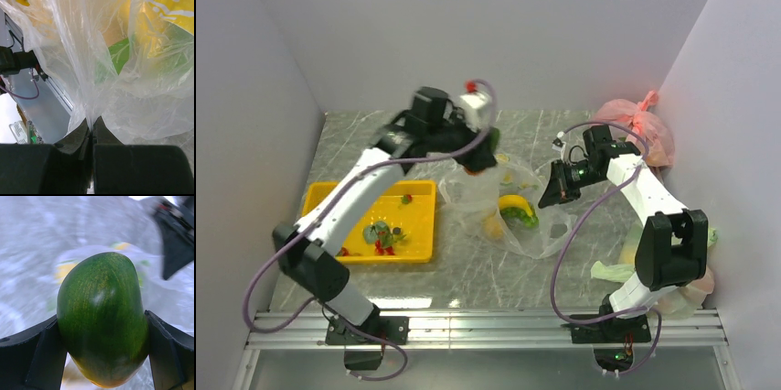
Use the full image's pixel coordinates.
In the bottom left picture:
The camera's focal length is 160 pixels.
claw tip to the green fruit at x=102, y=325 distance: 5.8 cm
